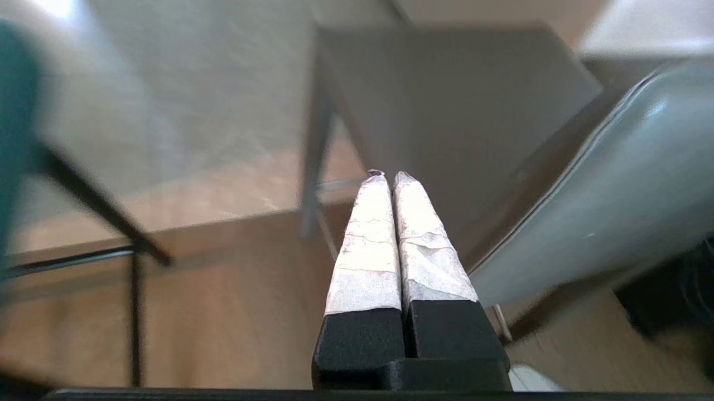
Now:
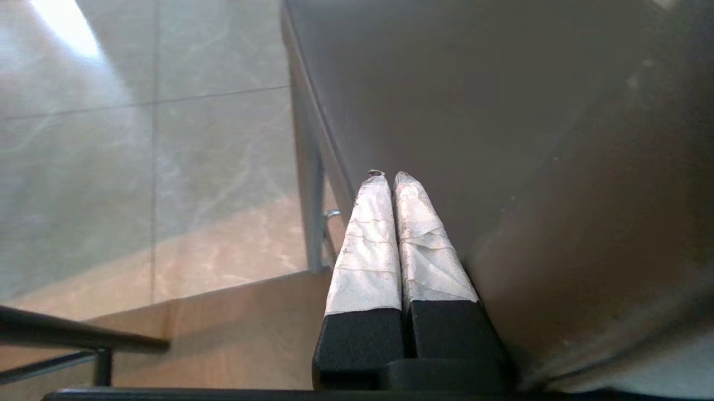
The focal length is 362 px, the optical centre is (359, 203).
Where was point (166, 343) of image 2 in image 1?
[169, 258]
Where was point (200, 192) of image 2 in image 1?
[195, 148]
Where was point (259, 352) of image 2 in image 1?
[247, 268]
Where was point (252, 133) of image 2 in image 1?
[239, 104]
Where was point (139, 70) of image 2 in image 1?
[136, 45]
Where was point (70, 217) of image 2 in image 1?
[80, 161]
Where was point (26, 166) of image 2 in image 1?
hidden
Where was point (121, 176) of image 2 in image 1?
[124, 131]
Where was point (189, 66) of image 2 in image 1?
[182, 45]
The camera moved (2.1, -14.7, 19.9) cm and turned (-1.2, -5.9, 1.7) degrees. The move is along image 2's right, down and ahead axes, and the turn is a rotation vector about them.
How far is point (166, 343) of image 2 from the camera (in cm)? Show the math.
In image 1: (169, 258)
Lens distortion: small
With the camera's turn undone = (169, 258) rotated by (1.2, 5.9, -1.7) degrees = (216, 253)
Parallax in y = 253 − 343 = -90 px
Pixels from centre = 253 − 203 = 50 px
Depth = (focal length × move down − pixels from centre × move ahead) ÷ parallax = (362 × (-14.7) − 50 × 19.9) ÷ (-90) = (-5321.4 − 995) ÷ (-90) = -6316.4 ÷ (-90) = 70.2 cm
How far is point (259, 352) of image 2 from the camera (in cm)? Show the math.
In image 1: (247, 268)
Lens distortion: small
With the camera's turn undone = (247, 268) rotated by (1.2, 5.9, -1.7) degrees = (289, 261)
Parallax in y = 261 − 352 = -91 px
Pixels from centre = 261 − 203 = 58 px
Depth = (focal length × move down − pixels from centre × move ahead) ÷ parallax = (362 × (-14.7) − 58 × 19.9) ÷ (-91) = (-5321.4 − 1154.2) ÷ (-91) = -6475.6 ÷ (-91) = 71.2 cm
